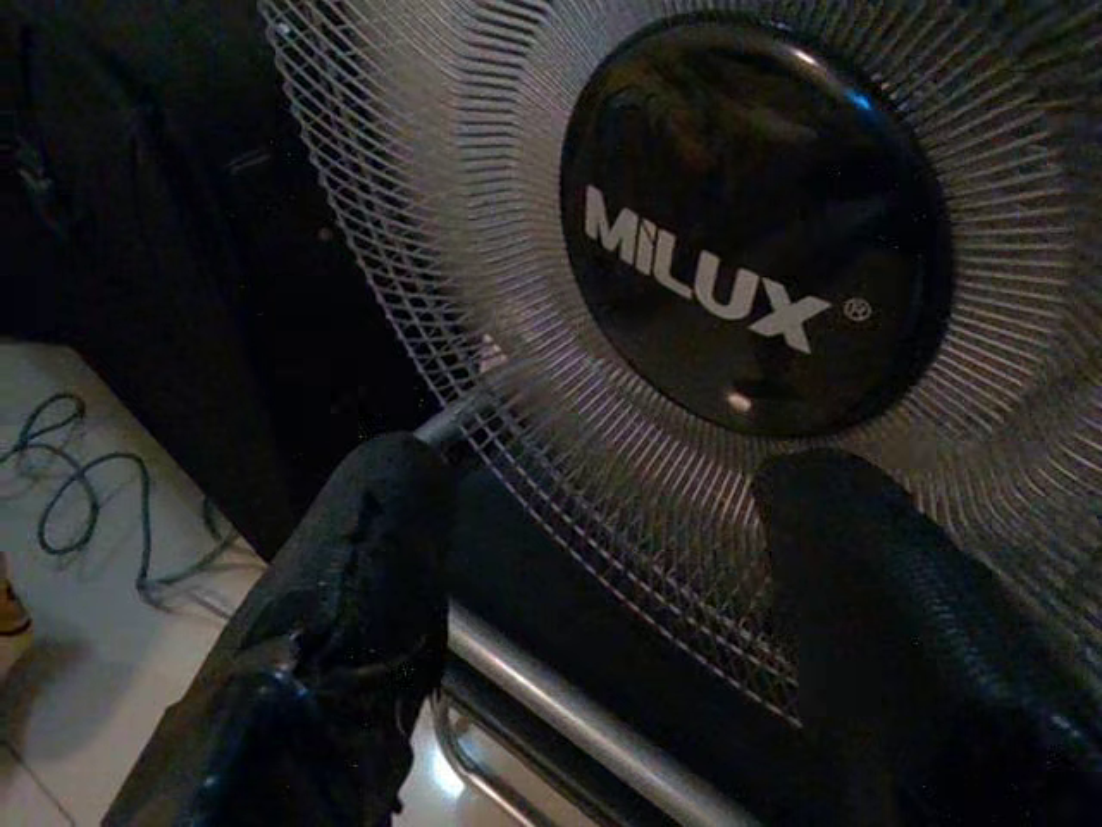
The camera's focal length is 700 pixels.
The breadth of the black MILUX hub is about 9.1 cm.
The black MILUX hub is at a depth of 13.7 cm.
